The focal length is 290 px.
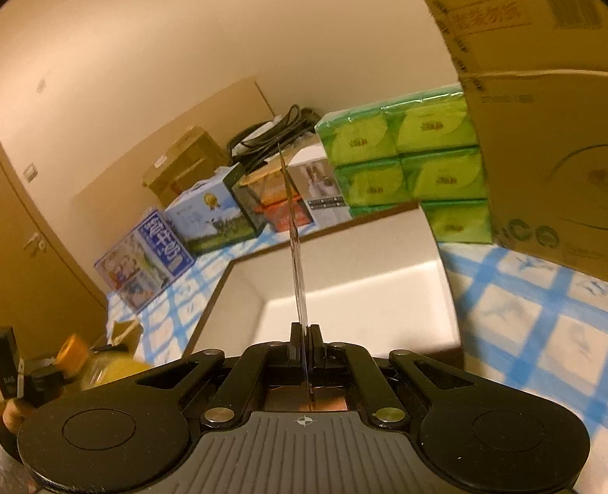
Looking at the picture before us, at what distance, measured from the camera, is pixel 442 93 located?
331 millimetres

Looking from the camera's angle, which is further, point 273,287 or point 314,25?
point 314,25

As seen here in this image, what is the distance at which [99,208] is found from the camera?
1.339 metres

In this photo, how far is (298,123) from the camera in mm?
1333

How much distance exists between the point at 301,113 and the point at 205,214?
826 millimetres

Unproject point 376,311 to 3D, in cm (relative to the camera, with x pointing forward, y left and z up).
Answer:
(42.2, -10.9, -9.7)

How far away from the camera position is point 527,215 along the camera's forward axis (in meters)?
0.316

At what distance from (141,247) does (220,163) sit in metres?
0.770

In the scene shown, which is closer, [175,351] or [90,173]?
[175,351]

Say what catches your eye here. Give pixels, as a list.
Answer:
- thin flat packet [295, 241]

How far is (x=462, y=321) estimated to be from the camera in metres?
0.333

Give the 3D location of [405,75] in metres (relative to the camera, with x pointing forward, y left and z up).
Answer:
(0.877, -0.365, 0.624)

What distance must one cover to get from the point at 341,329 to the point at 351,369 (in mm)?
357

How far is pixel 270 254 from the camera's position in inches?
19.37

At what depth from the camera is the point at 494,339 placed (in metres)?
0.286

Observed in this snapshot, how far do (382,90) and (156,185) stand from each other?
3.775 ft

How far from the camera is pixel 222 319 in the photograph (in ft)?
1.466

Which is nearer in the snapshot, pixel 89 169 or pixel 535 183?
pixel 535 183
